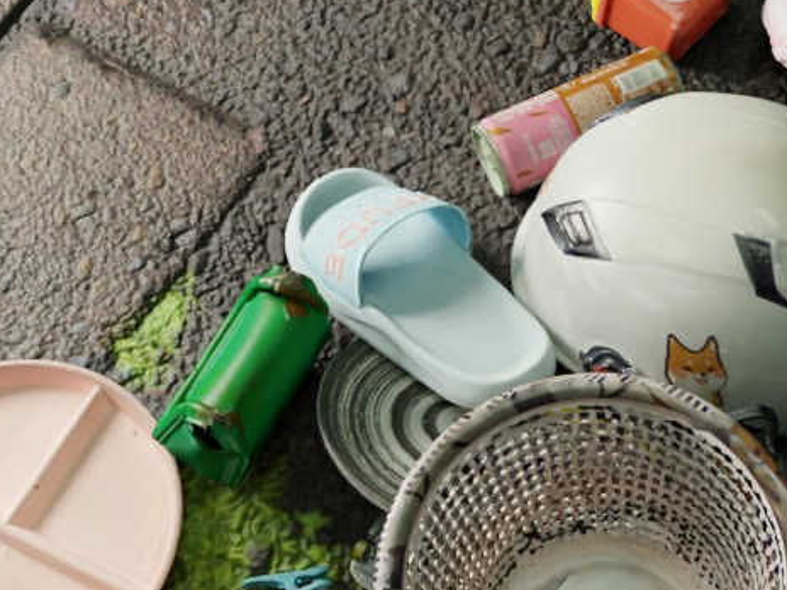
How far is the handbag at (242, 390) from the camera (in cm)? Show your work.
Opposite edges: (308, 281), (187, 465)
Physical size across the line of sight ≈ 14.0 cm
Size in pixels = √((308 − 187)² + (465 − 281)²) = 220 px
Focal length ≈ 1560 px
Distance from the camera = focal length × physical size / size in pixels = 1560 × 14.0 / 220 = 99.3 cm
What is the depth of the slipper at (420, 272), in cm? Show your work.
Opposite edges: (321, 176), (506, 391)
Physical size across the line of sight ≈ 18.5 cm
Size in pixels = √((506 − 321)² + (391 − 176)²) = 284 px
Distance from the camera = focal length × physical size / size in pixels = 1560 × 18.5 / 284 = 101.6 cm
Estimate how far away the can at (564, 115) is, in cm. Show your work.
Opposite edges: (480, 165), (676, 67)
Physical size across the line of sight ≈ 15.5 cm
Size in pixels = √((676 − 480)² + (165 − 67)²) = 219 px
Distance from the camera = focal length × physical size / size in pixels = 1560 × 15.5 / 219 = 110.4 cm
